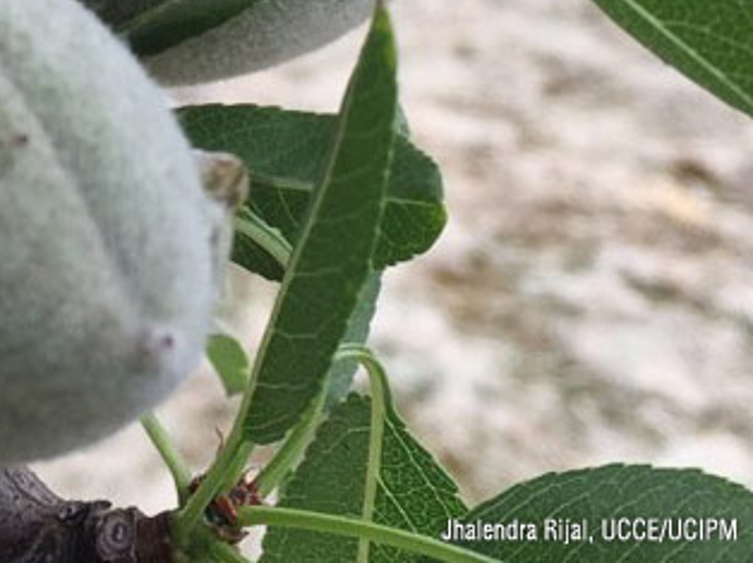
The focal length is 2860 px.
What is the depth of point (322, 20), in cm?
19.1
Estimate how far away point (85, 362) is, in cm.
13.8
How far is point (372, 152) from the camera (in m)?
0.149
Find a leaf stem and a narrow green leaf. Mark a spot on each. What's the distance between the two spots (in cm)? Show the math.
Leaf stem: at (169, 456), depth ≈ 18.5 cm
Narrow green leaf: at (327, 250), depth ≈ 15.4 cm
Difference across the image ≈ 1.9 cm
Depth difference = 18.5 − 15.4 = 3.1 cm
Total distance = √(difference across the image² + depth difference²) = √(1.9² + 3.1²) = 3.6 cm
